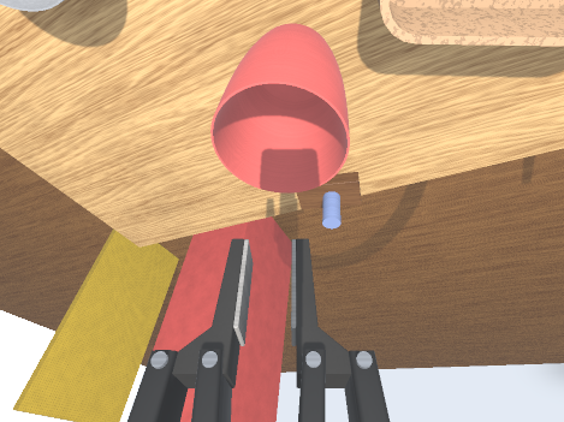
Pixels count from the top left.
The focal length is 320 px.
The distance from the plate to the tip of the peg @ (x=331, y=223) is 35 mm.
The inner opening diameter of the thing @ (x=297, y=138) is 76 mm.
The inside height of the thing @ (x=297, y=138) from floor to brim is 95 mm.
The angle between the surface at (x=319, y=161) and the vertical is 1 deg.
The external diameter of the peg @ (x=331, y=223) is 18 mm.
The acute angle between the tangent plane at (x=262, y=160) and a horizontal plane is 89 deg.
